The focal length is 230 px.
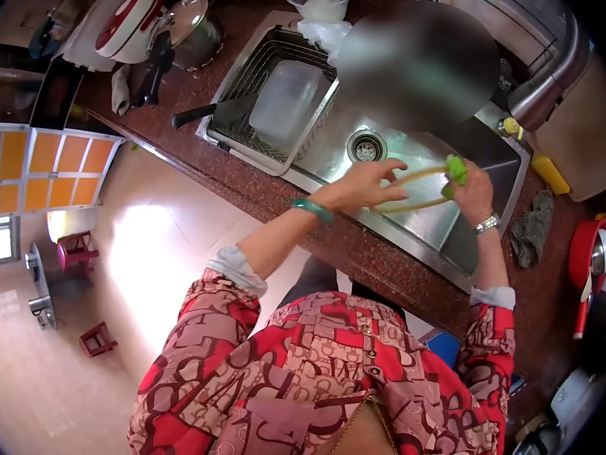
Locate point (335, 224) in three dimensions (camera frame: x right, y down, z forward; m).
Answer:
(0.062, -0.006, 0.444)

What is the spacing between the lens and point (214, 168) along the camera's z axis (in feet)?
1.592

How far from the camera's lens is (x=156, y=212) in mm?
1478

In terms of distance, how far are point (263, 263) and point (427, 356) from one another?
0.258 meters

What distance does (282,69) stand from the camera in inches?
17.54

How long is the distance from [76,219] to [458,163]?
2689 millimetres

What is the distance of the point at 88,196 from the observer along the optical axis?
139.1 centimetres

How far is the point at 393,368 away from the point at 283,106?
0.503 metres

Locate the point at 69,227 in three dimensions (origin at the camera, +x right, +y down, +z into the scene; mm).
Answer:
(-2262, 4, 1407)

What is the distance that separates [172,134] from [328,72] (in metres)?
0.424

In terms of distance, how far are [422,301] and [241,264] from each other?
365mm

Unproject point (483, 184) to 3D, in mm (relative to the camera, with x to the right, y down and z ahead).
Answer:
(283, -66, 278)

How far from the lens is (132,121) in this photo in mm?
537

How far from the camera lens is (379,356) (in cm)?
22.1

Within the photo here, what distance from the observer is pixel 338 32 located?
1.023 feet

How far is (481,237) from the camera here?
286 millimetres

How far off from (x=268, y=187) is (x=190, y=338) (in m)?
0.337

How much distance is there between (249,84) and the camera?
499 mm
